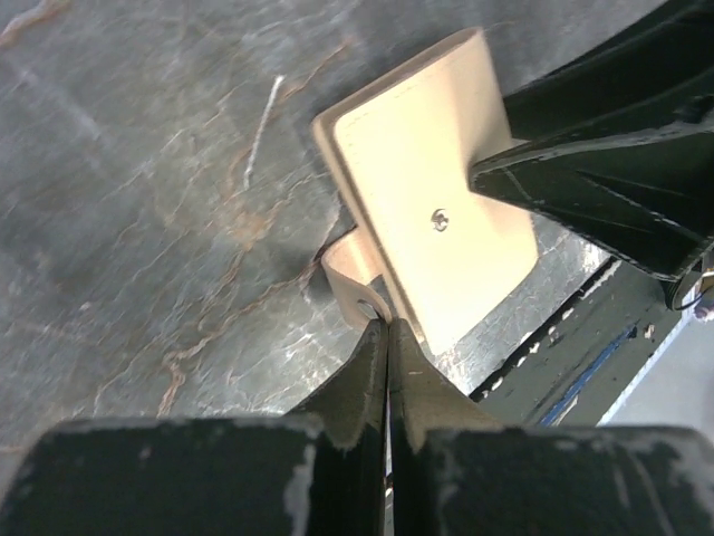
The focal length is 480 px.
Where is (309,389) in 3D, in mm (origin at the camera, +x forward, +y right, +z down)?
(182, -17, 45)

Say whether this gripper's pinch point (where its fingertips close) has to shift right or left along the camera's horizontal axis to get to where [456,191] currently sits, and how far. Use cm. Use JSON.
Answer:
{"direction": "right", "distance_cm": 2.8}

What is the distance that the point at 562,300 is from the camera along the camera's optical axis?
0.27 m

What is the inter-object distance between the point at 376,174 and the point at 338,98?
0.093 feet

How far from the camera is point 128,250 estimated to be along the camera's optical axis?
135mm

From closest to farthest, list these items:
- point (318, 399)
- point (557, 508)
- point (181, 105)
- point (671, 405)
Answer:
point (557, 508), point (318, 399), point (181, 105), point (671, 405)

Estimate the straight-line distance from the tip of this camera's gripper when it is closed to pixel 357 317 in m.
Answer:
0.02

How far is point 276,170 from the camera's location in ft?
0.50

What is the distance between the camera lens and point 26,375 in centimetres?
12.9

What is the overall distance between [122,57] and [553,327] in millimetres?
247

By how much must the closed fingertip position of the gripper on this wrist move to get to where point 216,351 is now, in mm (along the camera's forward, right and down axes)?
(8, -54, 7)

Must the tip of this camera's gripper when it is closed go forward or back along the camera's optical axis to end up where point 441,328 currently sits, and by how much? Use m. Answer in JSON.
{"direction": "forward", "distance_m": 0.045}

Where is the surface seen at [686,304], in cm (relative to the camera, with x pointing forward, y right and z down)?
(37.8, 27.5, 3.0)

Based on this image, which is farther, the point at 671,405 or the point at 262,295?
the point at 671,405

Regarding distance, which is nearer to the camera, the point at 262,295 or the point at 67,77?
the point at 67,77

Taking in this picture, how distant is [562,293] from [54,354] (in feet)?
0.80

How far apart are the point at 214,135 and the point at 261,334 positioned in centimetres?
6.5

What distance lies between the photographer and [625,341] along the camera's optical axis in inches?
12.98

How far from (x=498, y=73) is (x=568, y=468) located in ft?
0.65

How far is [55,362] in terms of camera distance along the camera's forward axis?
5.19 inches

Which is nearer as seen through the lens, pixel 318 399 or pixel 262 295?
pixel 318 399

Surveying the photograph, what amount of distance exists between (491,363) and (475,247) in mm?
82

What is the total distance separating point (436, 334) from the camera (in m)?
0.19

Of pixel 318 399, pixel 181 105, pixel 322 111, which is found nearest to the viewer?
pixel 318 399

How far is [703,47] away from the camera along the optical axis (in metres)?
0.14

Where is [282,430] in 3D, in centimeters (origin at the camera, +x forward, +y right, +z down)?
(3.4, -0.5, 1.1)

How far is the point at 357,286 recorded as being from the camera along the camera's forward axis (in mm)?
150
